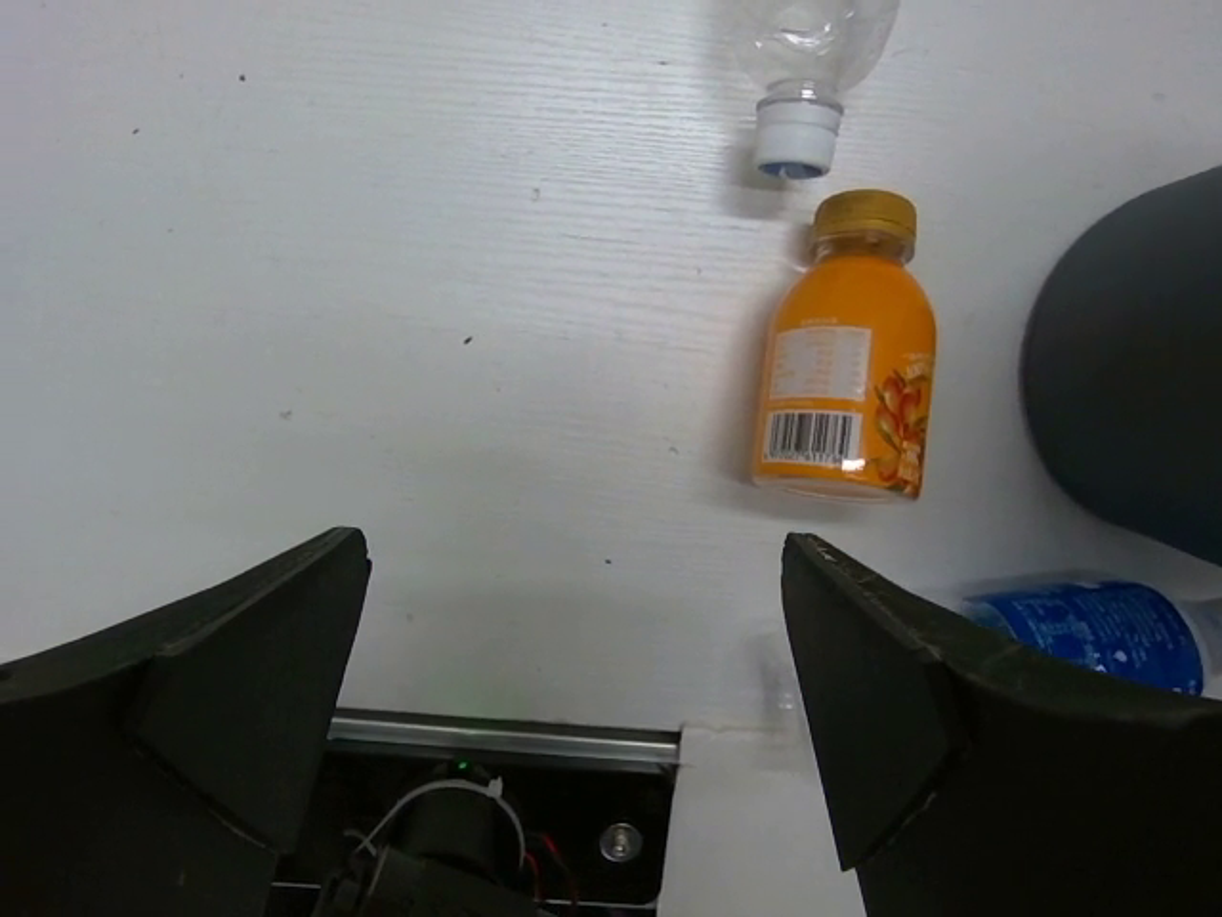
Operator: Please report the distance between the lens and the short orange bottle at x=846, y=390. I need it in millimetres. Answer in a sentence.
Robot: The range from the camera to the short orange bottle at x=846, y=390 is 263 mm.
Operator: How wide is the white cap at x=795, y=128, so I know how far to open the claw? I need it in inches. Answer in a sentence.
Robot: The real-world width of the white cap at x=795, y=128 is close to 1.1 in.
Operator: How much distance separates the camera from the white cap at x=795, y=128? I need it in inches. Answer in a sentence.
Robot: From the viewpoint of this photo, the white cap at x=795, y=128 is 10.7 in away.
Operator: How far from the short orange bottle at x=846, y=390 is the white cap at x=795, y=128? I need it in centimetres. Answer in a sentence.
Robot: The white cap at x=795, y=128 and the short orange bottle at x=846, y=390 sit about 9.8 cm from each other.
